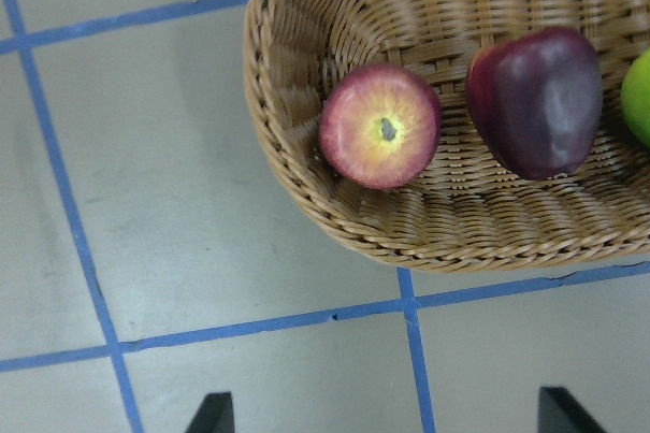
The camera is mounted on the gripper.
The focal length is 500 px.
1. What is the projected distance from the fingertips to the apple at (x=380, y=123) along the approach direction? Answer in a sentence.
Projected onto the approach axis, the distance from the fingertips to the apple at (x=380, y=123) comes to 13.2 centimeters.
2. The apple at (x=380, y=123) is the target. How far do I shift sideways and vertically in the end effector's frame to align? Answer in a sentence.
The alignment correction needed for the apple at (x=380, y=123) in the gripper frame is 0.6 centimeters right and 10.0 centimeters up.
